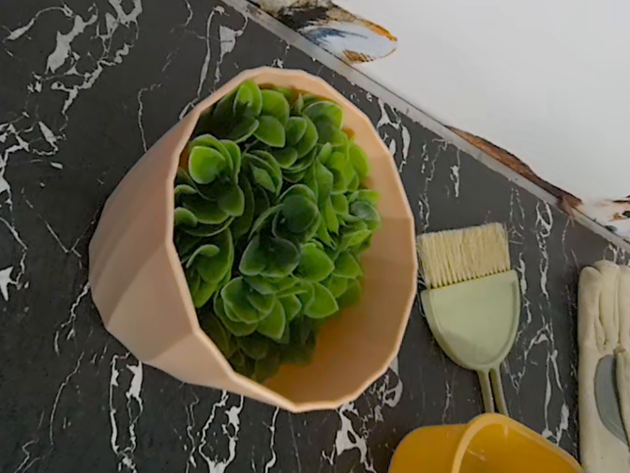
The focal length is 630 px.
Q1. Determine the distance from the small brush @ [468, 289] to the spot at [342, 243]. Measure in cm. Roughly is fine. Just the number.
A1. 25

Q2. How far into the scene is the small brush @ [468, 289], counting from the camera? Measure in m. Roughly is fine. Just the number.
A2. 0.52

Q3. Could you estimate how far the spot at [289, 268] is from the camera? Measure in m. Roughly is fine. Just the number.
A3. 0.26

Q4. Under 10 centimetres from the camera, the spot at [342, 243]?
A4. No.

